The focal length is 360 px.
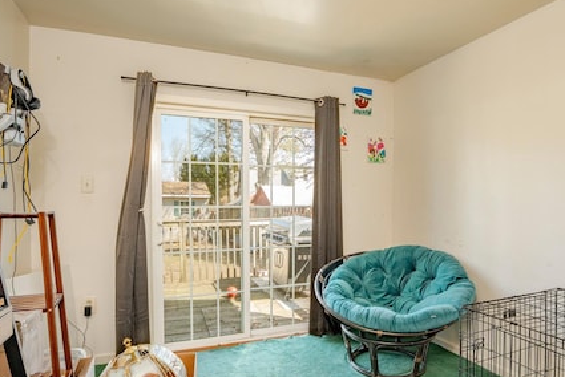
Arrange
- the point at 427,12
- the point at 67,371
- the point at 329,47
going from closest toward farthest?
1. the point at 67,371
2. the point at 427,12
3. the point at 329,47

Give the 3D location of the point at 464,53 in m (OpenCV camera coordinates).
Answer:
(1.37, -1.00, 2.68)

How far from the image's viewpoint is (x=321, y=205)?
9.99 ft

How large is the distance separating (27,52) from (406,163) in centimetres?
300

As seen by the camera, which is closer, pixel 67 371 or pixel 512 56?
pixel 67 371

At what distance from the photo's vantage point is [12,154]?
2.27 meters

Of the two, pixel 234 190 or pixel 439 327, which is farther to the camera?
pixel 234 190

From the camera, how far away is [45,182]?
2.52 m

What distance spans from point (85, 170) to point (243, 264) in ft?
4.48

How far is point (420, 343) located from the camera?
7.14 feet

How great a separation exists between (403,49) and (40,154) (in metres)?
2.71

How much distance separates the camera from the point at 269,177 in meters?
3.11

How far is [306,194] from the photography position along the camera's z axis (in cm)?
323

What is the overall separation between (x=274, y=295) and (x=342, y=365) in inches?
35.4

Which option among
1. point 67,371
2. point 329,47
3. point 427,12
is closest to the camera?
point 67,371

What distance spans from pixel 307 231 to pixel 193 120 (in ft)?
4.46

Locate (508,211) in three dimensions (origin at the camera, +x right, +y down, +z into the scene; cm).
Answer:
(150, 16, 229)

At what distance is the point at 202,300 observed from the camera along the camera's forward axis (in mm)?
2876

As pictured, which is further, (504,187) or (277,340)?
(277,340)

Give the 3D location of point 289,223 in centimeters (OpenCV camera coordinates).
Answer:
(7, 32, 316)

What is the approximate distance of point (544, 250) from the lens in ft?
6.73

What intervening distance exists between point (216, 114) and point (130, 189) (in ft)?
2.90

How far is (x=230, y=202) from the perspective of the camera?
2.97m
